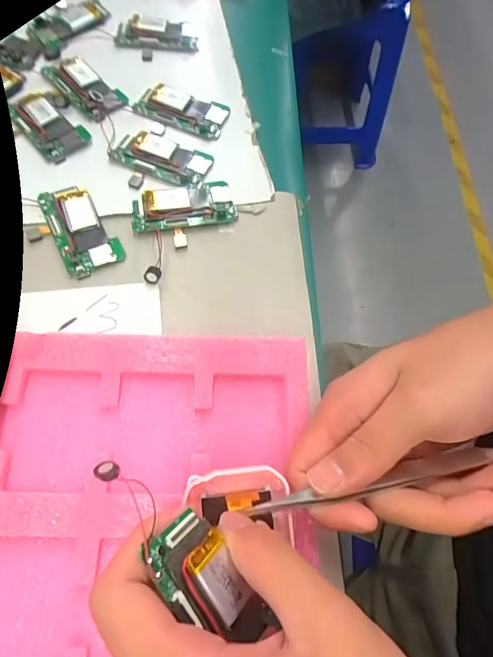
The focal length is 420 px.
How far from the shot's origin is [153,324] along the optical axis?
0.900ft

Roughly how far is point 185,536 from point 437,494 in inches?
4.60

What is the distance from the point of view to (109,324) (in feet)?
0.889

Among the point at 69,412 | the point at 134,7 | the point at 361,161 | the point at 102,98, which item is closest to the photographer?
the point at 69,412

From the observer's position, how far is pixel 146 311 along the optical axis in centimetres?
27.6

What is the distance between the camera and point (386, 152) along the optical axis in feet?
4.269

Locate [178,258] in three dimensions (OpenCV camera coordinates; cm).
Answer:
(-4.8, -4.9, 29.6)

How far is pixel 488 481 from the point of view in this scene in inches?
7.61

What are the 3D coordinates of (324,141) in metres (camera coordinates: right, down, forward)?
(0.225, -0.540, 1.220)

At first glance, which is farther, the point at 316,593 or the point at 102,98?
the point at 102,98

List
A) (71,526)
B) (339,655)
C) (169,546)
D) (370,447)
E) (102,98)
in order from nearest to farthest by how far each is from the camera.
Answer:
(339,655) < (169,546) < (370,447) < (71,526) < (102,98)

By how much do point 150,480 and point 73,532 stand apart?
44 mm

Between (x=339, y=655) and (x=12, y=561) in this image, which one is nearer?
(x=339, y=655)

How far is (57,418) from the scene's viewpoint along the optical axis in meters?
0.242

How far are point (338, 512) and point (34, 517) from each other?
15.0cm

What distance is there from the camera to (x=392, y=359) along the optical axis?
20.5 centimetres

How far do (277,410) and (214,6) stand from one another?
0.381m

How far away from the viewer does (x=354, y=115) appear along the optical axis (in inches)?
57.24

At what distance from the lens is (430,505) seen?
0.191 meters

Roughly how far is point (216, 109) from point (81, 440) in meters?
0.274

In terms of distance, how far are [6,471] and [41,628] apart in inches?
3.01

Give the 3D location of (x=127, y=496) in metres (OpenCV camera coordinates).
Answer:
(-0.062, 0.088, 0.222)

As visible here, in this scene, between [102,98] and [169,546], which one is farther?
[102,98]
